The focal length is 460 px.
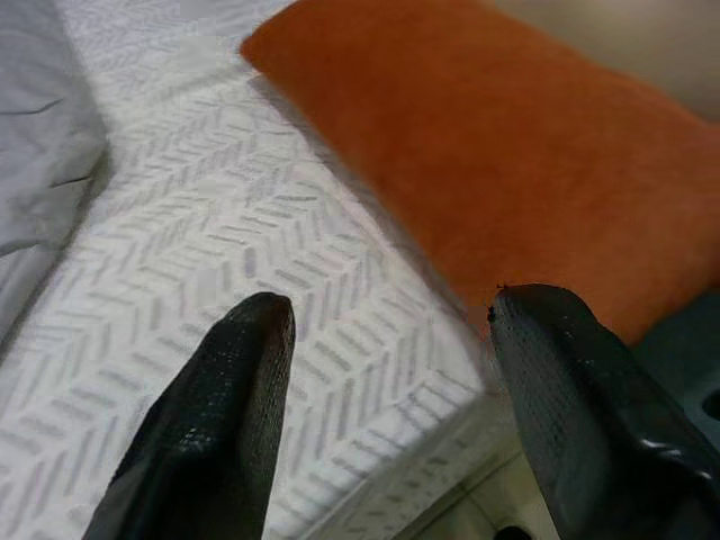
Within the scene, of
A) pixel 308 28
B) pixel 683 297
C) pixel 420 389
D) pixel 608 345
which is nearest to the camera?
pixel 608 345

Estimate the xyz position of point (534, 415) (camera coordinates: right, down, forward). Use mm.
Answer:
(30, 25, 80)

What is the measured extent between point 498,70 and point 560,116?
69 millimetres

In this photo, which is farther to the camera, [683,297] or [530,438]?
[683,297]

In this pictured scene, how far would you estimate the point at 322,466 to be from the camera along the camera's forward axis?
289 mm

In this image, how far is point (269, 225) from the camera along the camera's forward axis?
403 mm

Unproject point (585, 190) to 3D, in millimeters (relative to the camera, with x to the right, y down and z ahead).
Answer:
(137, -49, 281)

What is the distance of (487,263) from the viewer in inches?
11.55

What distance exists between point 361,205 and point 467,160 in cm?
12.6

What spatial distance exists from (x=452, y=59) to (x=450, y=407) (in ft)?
0.896

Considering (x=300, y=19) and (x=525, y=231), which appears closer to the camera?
(x=525, y=231)

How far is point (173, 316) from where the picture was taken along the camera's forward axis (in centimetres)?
34.4

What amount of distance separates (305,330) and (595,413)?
287mm

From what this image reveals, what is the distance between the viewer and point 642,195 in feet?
0.912

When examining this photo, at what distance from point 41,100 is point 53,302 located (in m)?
0.278

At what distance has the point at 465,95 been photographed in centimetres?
34.3

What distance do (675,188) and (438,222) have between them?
148mm

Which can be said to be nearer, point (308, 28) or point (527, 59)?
point (527, 59)

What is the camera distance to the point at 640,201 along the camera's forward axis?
0.276 m

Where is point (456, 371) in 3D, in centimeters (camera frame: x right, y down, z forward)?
(6.6, 7.3, 32.9)

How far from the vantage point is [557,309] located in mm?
82

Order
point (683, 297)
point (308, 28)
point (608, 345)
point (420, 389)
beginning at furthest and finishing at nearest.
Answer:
point (308, 28)
point (420, 389)
point (683, 297)
point (608, 345)

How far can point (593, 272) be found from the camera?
26.2 cm
